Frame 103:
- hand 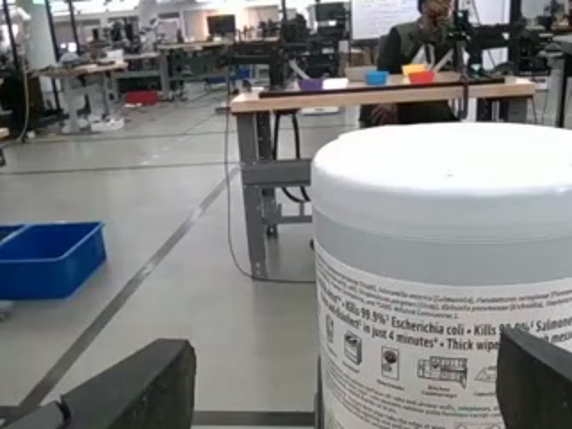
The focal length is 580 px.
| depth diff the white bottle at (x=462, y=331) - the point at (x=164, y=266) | -259 cm |
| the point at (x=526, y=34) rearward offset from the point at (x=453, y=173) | 222 cm |
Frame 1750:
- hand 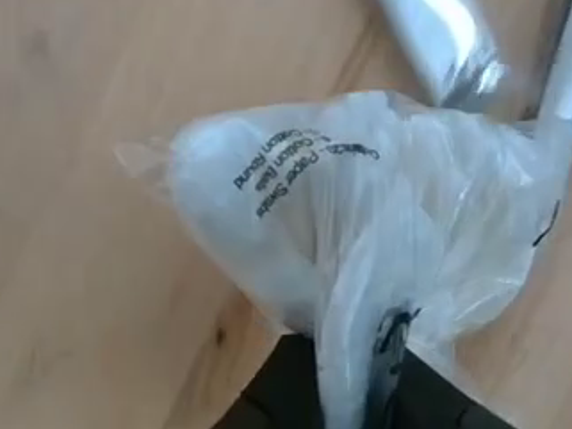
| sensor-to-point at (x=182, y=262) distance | 13 cm |
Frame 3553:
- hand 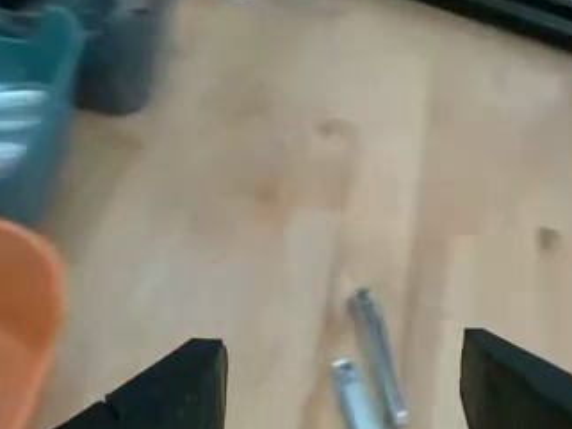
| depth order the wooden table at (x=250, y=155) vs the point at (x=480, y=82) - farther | The point at (x=480, y=82) |
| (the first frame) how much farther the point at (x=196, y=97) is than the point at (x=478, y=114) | 356 cm |
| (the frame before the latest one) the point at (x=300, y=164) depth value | 10 cm |
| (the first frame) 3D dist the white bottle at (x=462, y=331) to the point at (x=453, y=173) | 5 cm |
